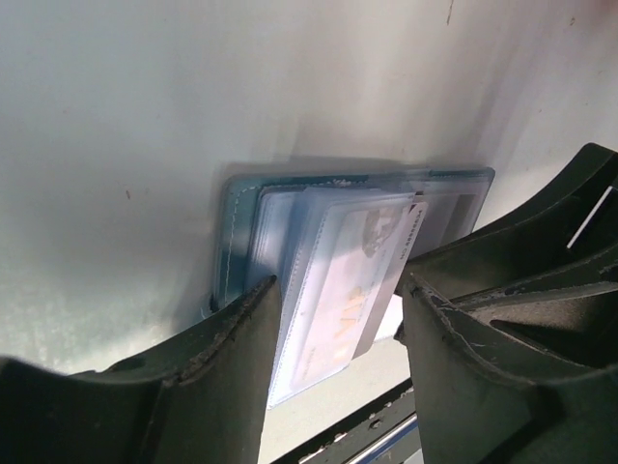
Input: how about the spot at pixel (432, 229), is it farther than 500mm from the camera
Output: nope
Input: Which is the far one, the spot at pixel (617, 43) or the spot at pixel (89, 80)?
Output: the spot at pixel (617, 43)
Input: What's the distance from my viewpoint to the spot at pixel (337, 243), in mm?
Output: 156mm
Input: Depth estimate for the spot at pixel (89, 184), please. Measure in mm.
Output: 105mm
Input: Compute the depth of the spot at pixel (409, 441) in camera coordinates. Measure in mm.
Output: 370mm
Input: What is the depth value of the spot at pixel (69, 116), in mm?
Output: 95mm
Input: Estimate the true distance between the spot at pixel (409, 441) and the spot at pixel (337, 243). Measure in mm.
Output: 295mm
